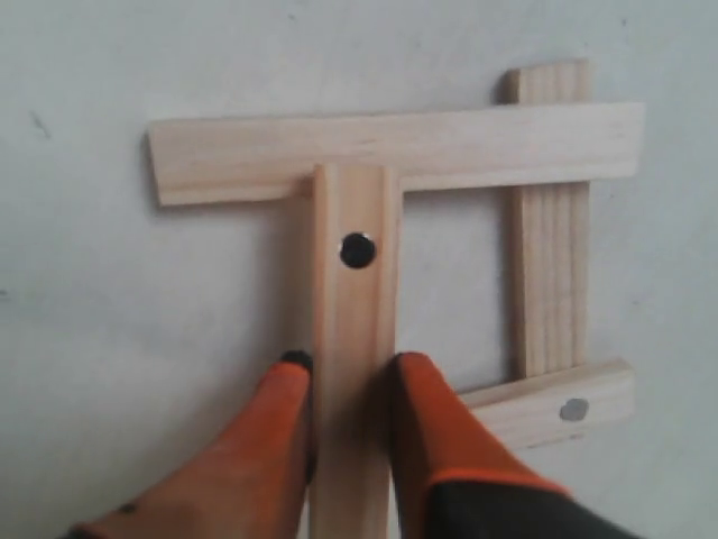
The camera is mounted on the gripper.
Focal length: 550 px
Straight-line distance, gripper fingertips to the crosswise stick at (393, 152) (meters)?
0.053 m
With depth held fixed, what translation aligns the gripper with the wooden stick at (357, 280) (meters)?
0.000 m to the right and 0.028 m up
